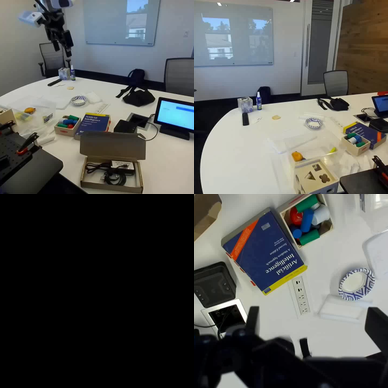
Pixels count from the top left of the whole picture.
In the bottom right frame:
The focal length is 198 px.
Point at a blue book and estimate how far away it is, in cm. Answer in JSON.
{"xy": [268, 253], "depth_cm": 64.5}
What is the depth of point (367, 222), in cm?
68.5
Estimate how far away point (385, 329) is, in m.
0.131
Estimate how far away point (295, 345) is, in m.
0.988
